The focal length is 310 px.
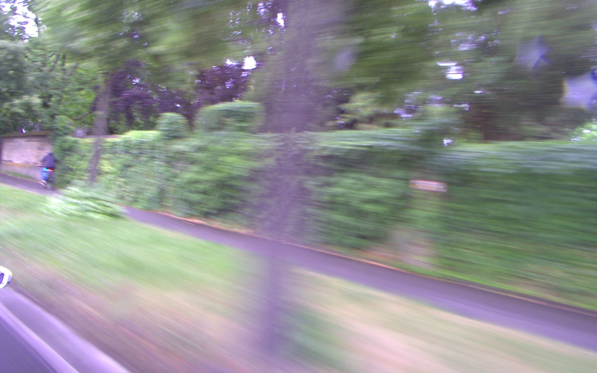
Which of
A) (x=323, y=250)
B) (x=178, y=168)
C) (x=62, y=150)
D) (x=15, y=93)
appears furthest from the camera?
(x=62, y=150)

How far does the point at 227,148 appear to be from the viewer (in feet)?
29.8

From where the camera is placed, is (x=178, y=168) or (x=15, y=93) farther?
(x=15, y=93)

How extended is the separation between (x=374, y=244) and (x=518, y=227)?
2.68 metres

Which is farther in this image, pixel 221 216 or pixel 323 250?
pixel 221 216

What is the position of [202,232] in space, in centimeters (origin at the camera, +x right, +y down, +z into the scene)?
(-252, 93, 796)

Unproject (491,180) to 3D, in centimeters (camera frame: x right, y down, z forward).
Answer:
(356, -25, 569)

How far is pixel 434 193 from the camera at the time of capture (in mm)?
6218

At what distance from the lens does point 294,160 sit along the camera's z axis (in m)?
2.13

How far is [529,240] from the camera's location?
17.8ft

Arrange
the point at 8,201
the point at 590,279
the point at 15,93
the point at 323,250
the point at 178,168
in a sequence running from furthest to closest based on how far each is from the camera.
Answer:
the point at 15,93 > the point at 178,168 > the point at 8,201 > the point at 323,250 > the point at 590,279

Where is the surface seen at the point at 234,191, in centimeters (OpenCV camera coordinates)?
(-181, -8, 847)

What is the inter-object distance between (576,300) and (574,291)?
0.18 m

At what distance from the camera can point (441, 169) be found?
6.04 metres

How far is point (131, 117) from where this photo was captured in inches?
669

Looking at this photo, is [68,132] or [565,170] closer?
[565,170]

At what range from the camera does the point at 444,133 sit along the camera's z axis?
617 centimetres

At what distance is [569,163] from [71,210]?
9723mm

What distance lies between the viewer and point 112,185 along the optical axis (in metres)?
12.1

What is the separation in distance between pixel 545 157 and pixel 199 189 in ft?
26.6

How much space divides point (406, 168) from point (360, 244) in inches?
74.1

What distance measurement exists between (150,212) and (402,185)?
8.19m

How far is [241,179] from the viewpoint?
328 inches
